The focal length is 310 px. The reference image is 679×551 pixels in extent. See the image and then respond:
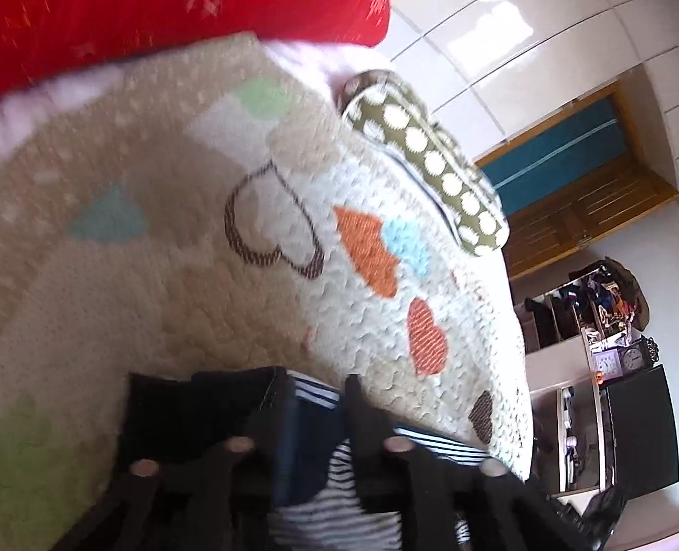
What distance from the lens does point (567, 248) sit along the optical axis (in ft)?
6.740

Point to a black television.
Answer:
[645, 432]

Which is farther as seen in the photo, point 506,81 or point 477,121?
point 477,121

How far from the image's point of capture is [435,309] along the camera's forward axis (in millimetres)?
382

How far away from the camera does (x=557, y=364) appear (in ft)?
4.658

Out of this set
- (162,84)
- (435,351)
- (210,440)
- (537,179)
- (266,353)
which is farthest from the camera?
(537,179)

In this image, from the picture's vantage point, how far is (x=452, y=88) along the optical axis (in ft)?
5.251

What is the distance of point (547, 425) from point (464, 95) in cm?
205.8

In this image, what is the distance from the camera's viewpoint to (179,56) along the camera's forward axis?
0.256 meters

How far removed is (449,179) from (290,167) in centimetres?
30.9

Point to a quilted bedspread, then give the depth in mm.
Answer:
(201, 285), 187 mm

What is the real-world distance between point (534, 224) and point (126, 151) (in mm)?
3188

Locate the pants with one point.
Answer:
(324, 525)

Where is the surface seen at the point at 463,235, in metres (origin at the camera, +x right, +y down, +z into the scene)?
(0.236, -0.078, 0.562)

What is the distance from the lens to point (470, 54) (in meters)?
1.401

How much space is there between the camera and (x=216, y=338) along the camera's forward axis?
0.179 m

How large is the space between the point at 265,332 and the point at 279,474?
0.145 metres

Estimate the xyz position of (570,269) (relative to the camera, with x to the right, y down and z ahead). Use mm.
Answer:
(1883, -91, 2044)

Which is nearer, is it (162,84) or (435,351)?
(162,84)

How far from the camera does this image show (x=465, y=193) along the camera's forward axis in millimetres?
513
